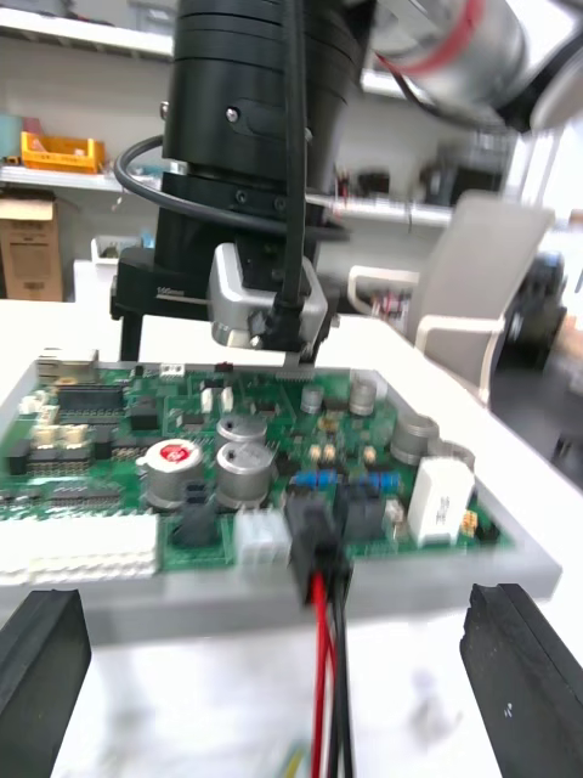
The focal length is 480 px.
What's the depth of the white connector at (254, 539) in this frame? 13.0 centimeters
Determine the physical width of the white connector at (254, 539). 1.6 centimeters
